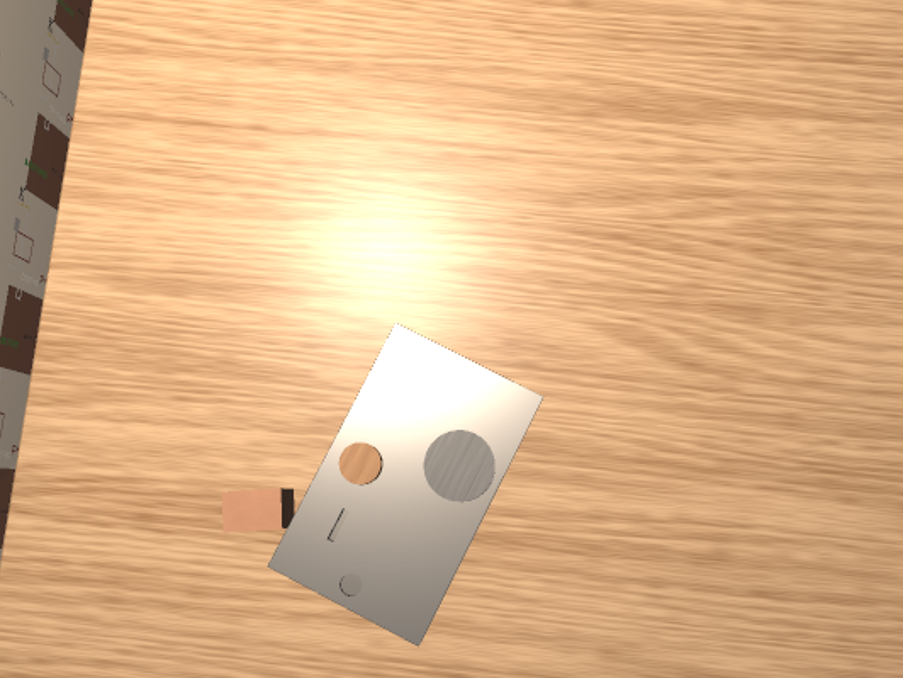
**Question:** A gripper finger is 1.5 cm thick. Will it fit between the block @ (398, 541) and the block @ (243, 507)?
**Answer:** No

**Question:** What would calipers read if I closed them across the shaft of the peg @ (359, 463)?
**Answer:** 2.5 cm

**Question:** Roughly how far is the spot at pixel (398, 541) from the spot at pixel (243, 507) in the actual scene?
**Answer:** 11.2 cm

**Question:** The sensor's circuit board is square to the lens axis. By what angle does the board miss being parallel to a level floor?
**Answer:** 10 degrees

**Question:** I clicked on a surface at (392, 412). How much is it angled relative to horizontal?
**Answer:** 0 degrees

